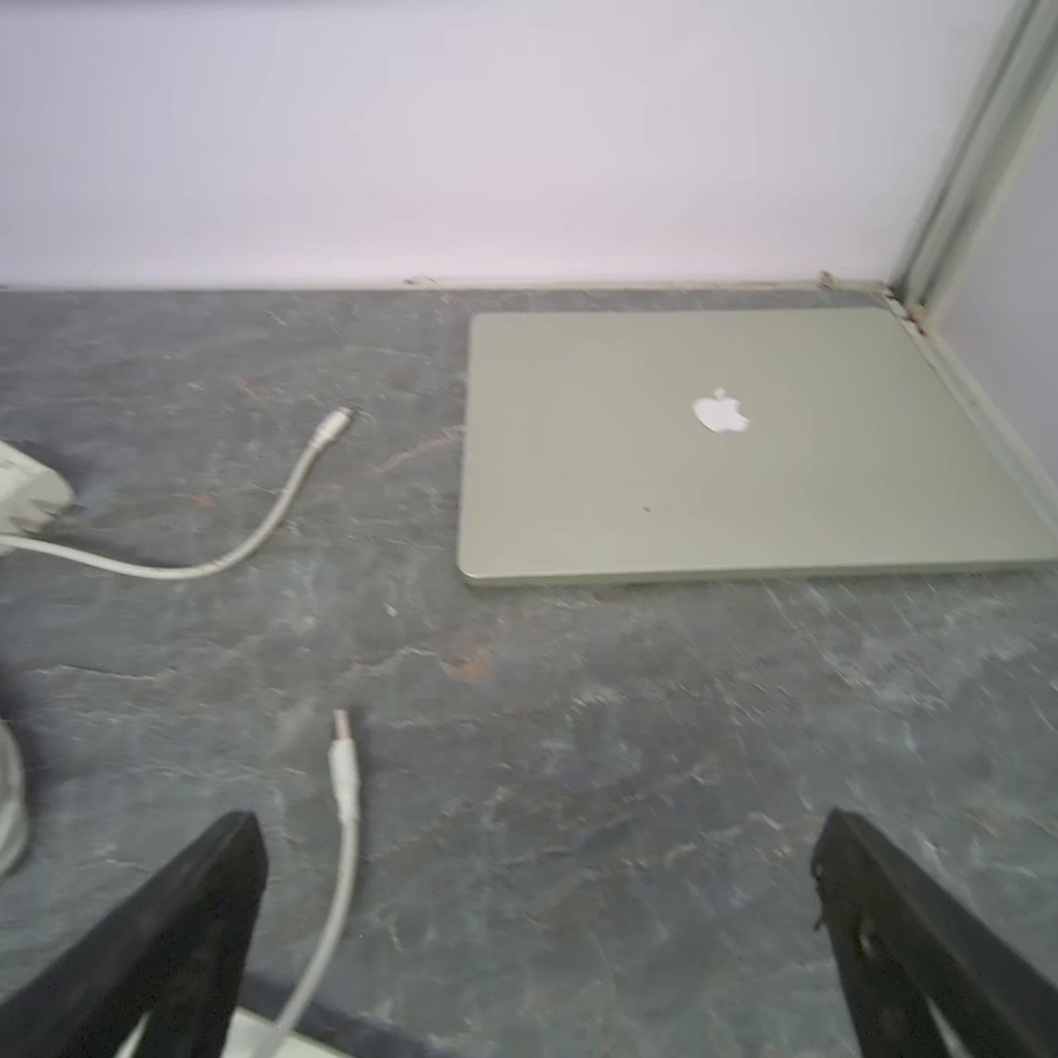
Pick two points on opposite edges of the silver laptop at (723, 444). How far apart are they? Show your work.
Real size ≈ 30.1 cm
Endpoints: (463, 449), (979, 440)
Size in the image = √((979 - 463)² + (449 - 440)²) = 516 px
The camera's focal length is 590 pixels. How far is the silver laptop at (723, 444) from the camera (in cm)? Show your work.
Distance from the camera = focal length · real size / size in the image = 590 · 30.1 / 516 = 34.4 cm
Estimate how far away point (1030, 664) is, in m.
0.264
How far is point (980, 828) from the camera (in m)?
0.227
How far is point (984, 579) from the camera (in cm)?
29.1
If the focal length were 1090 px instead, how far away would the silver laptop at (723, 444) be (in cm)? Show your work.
Distance from the camera = focal length · real size / size in the image = 1090 · 30.1 / 516 = 63.6 cm
